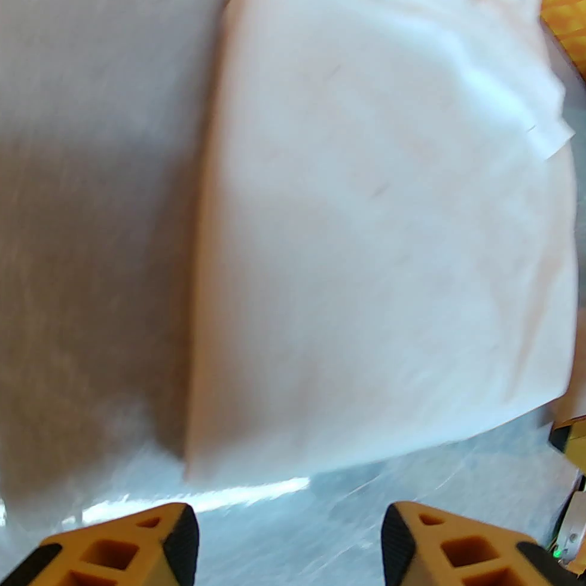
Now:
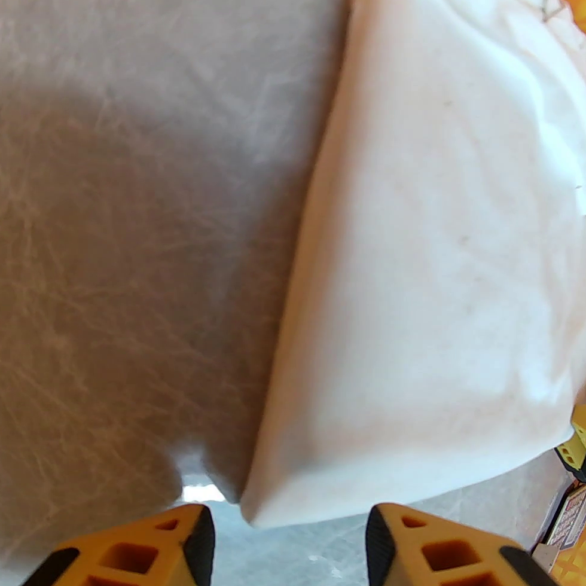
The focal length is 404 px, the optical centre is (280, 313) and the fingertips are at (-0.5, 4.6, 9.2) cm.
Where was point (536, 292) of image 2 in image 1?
[488, 237]
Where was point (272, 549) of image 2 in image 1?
[278, 516]
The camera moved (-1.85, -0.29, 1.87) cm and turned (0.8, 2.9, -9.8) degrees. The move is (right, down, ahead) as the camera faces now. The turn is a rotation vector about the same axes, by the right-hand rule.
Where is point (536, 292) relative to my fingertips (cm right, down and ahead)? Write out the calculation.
Match in image 1: (488, 237)
Lens distortion: too large to triangulate
Depth ≈ 18.4 cm
Right of the camera ≈ 13.9 cm
Down from the camera ≈ -1.1 cm
From the fingertips = (right, down, depth) − fingertips = (13.9, -1.1, 18.4) − (-0.5, 4.6, 9.2) = (14.4, -5.7, 9.2) cm
Between the fingers? no
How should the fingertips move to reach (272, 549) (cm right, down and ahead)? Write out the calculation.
Match in image 1: (278, 516)
Lens distortion: small
Without the rotation = (278, 516) rotated by (-0.8, -2.9, 9.8) degrees = (222, 519)
Shift in x = 222 − 272 = -50 px
Pixels from centre = 222 − 280 = -58 px
Depth = (focal length × move right − pixels from centre × move ahead) ÷ shift = (404 × (-1.85) − (-58) × 1.87) ÷ (-50) = (-747.4 − (-108.46)) ÷ (-50) = -638.94 ÷ (-50) = 12.8 cm
Right of the camera ≈ -0.3 cm
Down from the camera ≈ 8.7 cm
From the fingertips = (right, down, depth) − fingertips = (-0.3, 8.7, 12.8) − (-0.5, 4.6, 9.2) = (0.2, 4.1, 3.6) cm
Between the fingers? no
